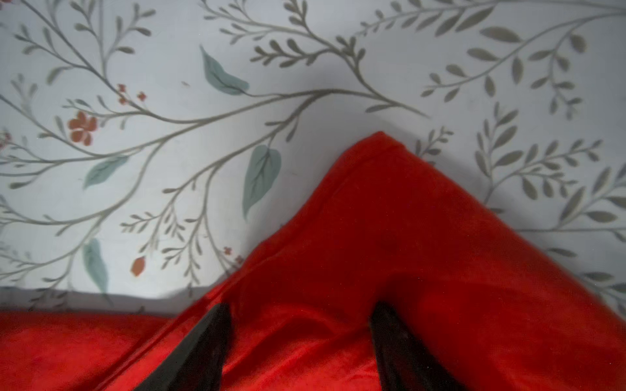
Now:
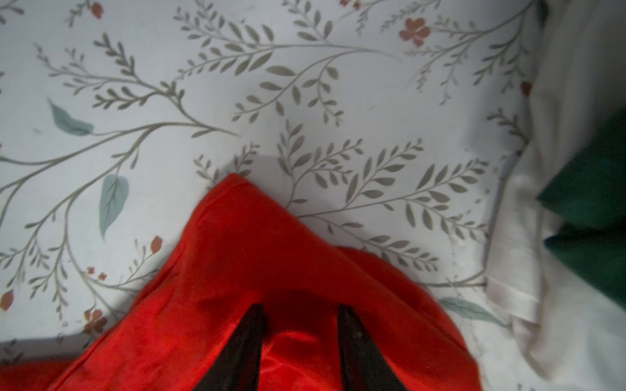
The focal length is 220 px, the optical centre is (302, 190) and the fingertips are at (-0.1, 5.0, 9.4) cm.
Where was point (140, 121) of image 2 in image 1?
[305, 84]
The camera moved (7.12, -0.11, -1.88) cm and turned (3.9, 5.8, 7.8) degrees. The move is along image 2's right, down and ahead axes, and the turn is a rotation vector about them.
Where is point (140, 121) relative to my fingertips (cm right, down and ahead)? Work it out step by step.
In image 1: (305, 84)
Lens distortion: small
Without the rotation = (305, 84) rotated by (-3.9, -5.8, -7.8) degrees = (270, 103)
Disparity in x = 270 - 140 = 130 px
Pixels from centre = 270 - 302 = -32 px
Depth = (focal length * move right - pixels from centre * move ahead) / disparity = (220 * 7.12 - (-32) * (-1.88)) / 130 = (1566.4 - 60.16) / 130 = 1506.24 / 130 = 11.6 cm
Right of the camera: about -8.5 cm
Down from the camera: about -3.4 cm
From the fingertips = (right, down, depth) - fingertips = (-8.5, -3.4, 11.6) - (-0.1, 5.0, 9.4) = (-8.4, -8.4, 2.2) cm
Between the fingers? no
